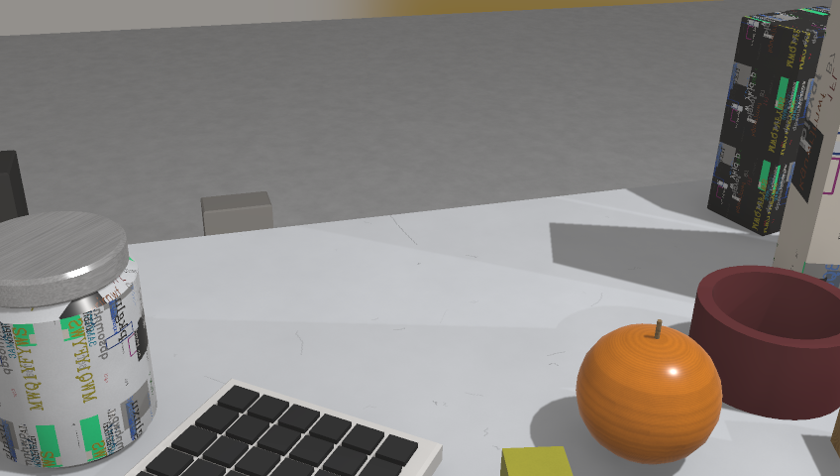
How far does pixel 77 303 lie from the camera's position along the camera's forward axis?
1.335 feet

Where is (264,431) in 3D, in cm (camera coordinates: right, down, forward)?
(-8.0, 10.0, 45.0)

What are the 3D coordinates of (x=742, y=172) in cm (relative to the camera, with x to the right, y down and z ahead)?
(25.8, -5.3, 69.9)

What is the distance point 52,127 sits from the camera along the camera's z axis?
10.418ft

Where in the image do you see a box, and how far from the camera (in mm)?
[766,115], 667 mm

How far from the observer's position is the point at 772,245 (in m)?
0.682

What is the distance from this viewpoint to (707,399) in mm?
424

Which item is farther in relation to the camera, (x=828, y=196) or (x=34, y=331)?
(x=828, y=196)

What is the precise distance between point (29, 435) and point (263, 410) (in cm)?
11.4

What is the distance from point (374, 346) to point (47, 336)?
20.5 centimetres

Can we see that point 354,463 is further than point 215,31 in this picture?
No

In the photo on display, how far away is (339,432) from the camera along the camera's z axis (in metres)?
0.446

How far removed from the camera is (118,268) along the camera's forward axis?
423 mm

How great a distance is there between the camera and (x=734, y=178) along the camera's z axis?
0.707 m

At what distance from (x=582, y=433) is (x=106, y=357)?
9.87 inches

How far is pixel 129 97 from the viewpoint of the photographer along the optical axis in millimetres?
3499

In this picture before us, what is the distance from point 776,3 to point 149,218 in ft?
14.296

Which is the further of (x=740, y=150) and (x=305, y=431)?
(x=740, y=150)
